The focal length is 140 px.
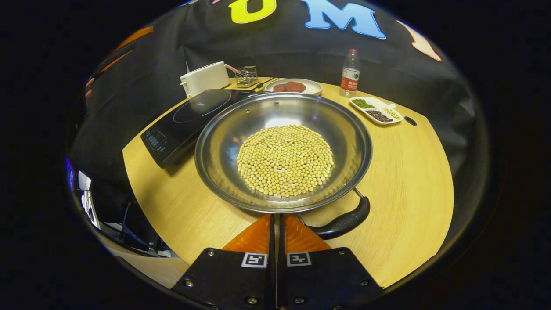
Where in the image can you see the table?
(414, 185)

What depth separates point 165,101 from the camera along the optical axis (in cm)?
88.5

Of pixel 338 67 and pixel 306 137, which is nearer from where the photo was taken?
pixel 306 137

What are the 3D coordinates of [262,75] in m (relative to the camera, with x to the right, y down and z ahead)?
(-0.069, -0.484, 0.642)

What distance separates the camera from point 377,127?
29.5 centimetres

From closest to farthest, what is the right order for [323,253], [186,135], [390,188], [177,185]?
[323,253] → [390,188] → [177,185] → [186,135]

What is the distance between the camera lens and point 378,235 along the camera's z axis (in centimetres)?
13.0

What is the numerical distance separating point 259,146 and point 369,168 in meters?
0.211

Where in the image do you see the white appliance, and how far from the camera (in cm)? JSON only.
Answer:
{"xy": [204, 78], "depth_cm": 45.2}

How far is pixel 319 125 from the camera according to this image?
0.836 feet

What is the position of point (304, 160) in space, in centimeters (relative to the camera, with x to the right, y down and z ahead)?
(4.7, 0.9, 22.3)

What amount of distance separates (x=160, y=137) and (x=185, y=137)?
9.5 centimetres

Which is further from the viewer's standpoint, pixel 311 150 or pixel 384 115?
pixel 384 115

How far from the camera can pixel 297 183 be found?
0.199 metres

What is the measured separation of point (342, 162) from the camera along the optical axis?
198 millimetres

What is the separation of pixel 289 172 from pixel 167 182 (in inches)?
9.85

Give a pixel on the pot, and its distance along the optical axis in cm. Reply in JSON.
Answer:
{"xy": [221, 148], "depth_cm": 22.2}

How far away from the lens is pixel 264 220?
127mm

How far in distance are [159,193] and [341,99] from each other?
1.990 feet

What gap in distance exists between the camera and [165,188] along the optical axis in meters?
0.215

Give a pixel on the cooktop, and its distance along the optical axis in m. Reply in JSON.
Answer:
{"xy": [190, 119], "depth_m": 0.292}
